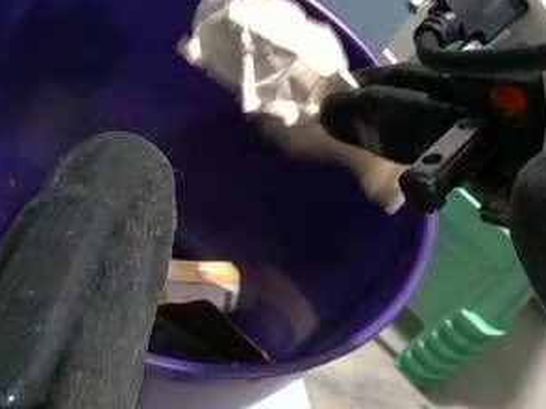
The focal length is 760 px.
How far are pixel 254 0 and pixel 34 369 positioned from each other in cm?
28.6

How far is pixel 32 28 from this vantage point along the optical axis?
446 mm

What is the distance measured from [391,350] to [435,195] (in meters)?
0.912

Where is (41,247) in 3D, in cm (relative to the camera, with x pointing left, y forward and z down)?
(2.1, 7.1, 0.4)

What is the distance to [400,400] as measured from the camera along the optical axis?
105.7 cm

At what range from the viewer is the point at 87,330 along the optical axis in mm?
67

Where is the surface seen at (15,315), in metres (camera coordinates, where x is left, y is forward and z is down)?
(0.021, 0.064, 0.009)

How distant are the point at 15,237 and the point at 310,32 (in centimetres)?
26.8

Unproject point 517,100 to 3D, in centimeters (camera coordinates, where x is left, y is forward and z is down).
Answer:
(-7.1, 21.3, -3.0)

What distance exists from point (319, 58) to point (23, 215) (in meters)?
0.250

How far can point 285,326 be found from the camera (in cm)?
51.9

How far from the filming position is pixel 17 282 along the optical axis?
6.7cm

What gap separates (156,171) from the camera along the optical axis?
0.308 feet

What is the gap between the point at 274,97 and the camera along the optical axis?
1.047 feet

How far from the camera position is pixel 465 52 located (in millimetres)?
189

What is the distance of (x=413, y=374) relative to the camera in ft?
3.487

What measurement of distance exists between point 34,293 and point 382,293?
0.359 meters
